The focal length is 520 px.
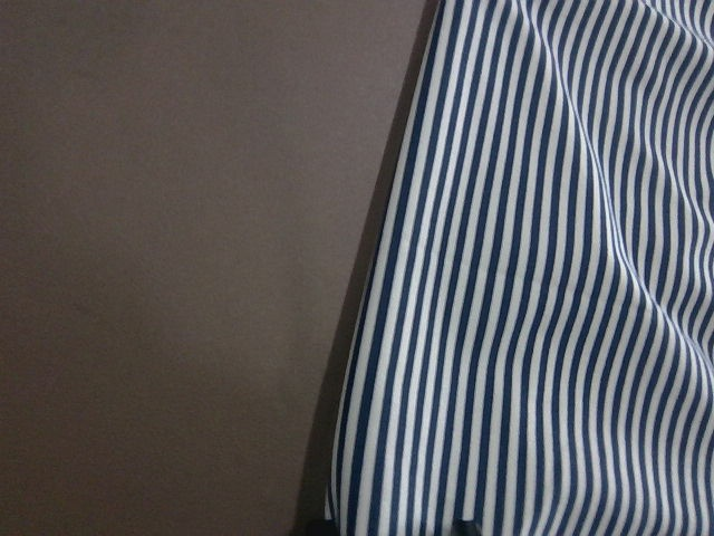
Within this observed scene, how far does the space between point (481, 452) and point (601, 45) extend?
0.552 ft

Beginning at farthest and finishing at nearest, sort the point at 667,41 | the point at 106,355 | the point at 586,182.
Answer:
1. the point at 667,41
2. the point at 586,182
3. the point at 106,355

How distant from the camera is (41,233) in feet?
0.461

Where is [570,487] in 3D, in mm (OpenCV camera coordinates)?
(72, 73, 174)

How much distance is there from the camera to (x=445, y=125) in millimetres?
183

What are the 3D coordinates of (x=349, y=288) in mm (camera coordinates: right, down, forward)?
(-2, 6, 166)

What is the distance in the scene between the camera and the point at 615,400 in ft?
0.624

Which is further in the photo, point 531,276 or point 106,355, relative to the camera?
point 531,276

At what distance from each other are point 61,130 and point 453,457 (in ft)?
0.498

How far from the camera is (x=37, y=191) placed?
0.142 m

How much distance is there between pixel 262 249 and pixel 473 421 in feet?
0.287

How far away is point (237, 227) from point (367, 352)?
0.056 m

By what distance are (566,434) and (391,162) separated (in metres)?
0.111

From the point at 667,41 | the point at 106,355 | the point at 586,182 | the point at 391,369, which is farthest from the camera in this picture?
the point at 667,41

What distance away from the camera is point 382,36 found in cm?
18.1

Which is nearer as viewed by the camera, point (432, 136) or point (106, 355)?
point (106, 355)

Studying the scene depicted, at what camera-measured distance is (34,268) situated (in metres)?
0.139

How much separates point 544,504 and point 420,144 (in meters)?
0.127

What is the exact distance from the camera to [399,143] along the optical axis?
0.178m

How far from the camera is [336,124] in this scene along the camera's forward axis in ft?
0.563

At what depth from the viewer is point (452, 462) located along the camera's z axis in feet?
0.541

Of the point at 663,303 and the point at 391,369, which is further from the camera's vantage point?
the point at 663,303

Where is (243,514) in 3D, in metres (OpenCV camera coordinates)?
(-0.032, 0.069, 0.148)
